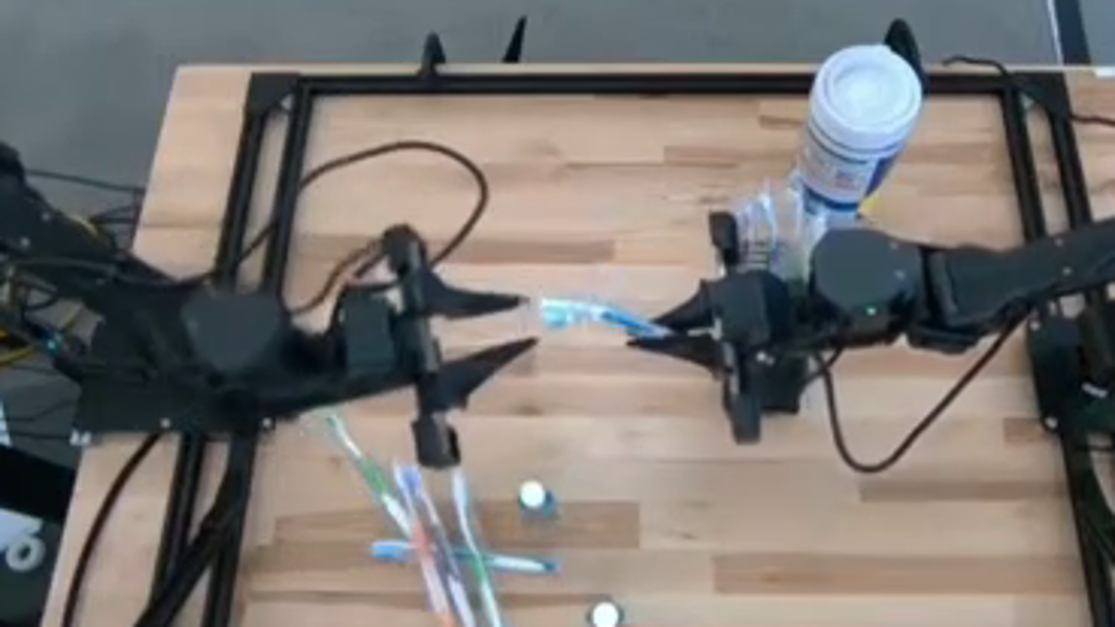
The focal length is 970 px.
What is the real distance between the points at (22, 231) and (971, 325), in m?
0.700
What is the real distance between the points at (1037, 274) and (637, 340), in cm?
30.8
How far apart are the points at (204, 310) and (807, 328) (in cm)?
43.2
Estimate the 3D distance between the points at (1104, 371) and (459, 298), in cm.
60.2
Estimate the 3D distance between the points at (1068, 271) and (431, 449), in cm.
47.3
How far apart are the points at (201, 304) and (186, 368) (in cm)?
9.8
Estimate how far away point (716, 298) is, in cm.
76.6
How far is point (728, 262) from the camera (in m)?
0.790
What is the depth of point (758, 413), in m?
0.730
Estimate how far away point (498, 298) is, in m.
0.722
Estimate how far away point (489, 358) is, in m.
0.708
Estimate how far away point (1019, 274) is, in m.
0.717
